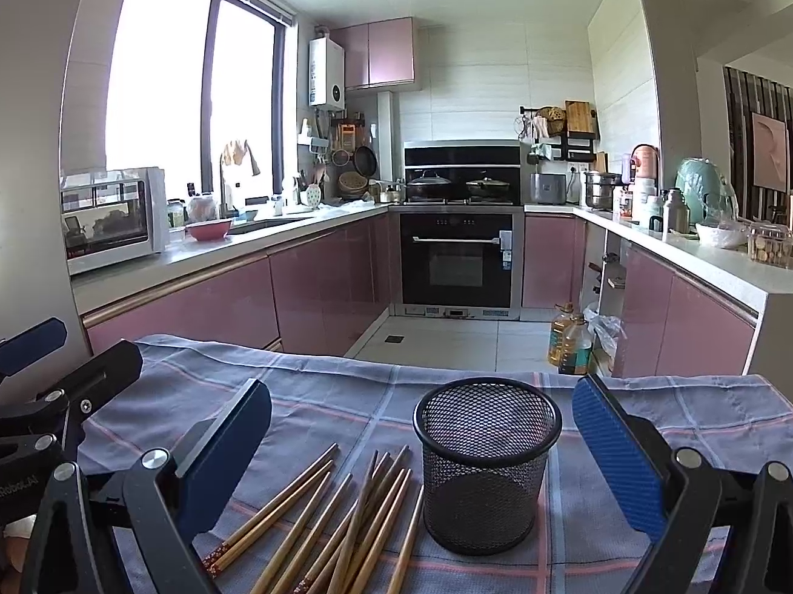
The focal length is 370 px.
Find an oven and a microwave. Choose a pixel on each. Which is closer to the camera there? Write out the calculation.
Oven: pixel (459, 254), depth ≈ 246.0 cm
Microwave: pixel (112, 213), depth ≈ 70.6 cm
Comparison: 70.6 < 246.0
Closer: microwave
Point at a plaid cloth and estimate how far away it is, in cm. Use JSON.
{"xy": [496, 590], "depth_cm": 16.3}
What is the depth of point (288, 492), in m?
0.25
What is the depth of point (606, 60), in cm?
202.1
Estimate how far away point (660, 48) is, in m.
1.27
